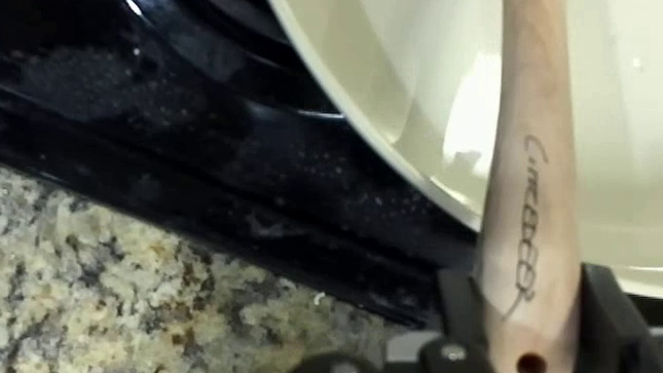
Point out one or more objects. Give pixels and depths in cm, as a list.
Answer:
- granite countertop (68, 371): 29.3 cm

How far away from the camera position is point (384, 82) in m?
0.234

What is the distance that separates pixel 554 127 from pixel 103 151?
140 millimetres

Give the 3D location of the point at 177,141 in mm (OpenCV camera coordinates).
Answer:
(-50, -14, 254)

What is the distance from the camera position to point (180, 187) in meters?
0.245

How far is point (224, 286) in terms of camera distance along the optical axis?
304mm

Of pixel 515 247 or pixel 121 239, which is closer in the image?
pixel 515 247

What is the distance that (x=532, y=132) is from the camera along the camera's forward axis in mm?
177

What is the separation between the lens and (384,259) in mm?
252

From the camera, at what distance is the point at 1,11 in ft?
0.821

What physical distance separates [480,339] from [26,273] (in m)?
0.215

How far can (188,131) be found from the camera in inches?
10.02

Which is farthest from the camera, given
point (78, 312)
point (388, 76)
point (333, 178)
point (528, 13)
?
point (78, 312)

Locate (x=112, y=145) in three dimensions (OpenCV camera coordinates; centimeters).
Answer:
(-6.8, -1.2, 24.5)

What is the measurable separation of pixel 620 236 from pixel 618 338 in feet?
0.381

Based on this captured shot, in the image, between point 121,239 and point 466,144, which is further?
point 121,239

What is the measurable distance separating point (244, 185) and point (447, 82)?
75 mm

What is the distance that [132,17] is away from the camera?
0.255 m
